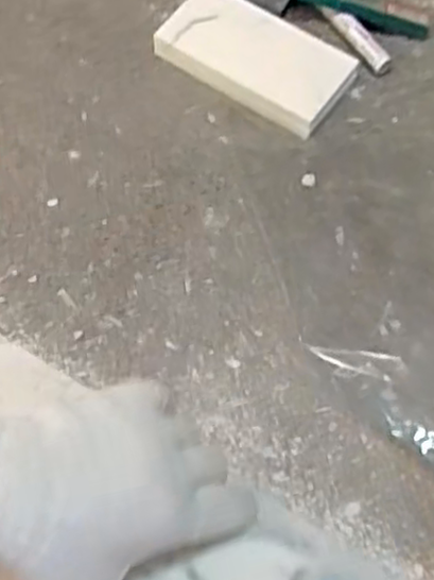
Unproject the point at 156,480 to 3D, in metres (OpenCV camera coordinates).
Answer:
(-0.026, 0.081, 0.314)

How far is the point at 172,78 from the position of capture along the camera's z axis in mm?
672

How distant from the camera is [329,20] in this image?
0.700 m

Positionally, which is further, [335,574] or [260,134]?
[260,134]

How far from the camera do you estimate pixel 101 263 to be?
567 millimetres

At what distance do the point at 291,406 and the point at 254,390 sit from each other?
0.028 metres

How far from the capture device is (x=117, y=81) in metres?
0.658

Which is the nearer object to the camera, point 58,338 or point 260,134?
point 58,338

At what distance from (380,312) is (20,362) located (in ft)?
0.860

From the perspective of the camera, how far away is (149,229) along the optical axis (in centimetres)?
59.1

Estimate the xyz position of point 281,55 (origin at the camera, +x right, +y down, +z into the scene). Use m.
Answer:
(0.049, -0.181, 0.672)

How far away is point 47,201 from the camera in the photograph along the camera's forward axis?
0.590 m

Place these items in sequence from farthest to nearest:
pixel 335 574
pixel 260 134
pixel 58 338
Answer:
pixel 260 134 > pixel 58 338 > pixel 335 574

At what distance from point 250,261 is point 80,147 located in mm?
163

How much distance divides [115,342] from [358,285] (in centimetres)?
18.7

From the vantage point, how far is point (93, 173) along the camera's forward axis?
60.3 centimetres

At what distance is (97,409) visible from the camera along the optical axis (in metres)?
0.335

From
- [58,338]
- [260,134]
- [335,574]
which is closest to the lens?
[335,574]

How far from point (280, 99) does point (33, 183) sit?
0.678 feet

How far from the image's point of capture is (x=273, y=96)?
65.0cm

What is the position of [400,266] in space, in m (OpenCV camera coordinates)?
(0.135, -0.014, 0.596)
